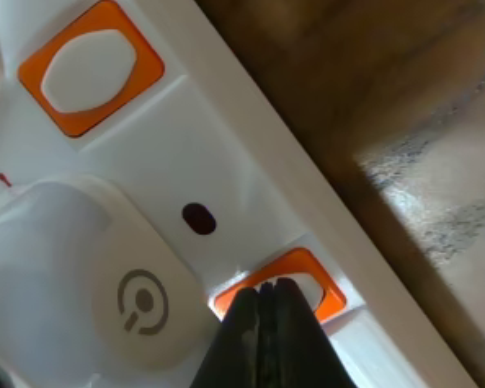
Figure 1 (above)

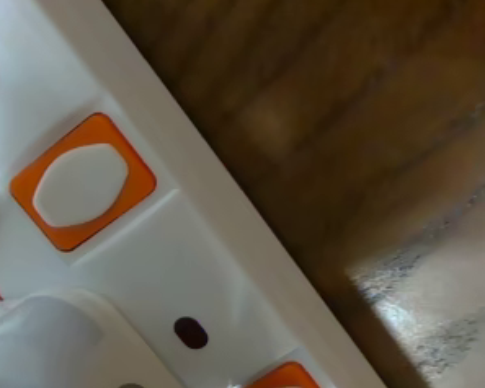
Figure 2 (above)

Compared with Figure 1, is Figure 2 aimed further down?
No.

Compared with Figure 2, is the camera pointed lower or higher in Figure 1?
Lower.

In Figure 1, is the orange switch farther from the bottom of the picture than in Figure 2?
Yes.

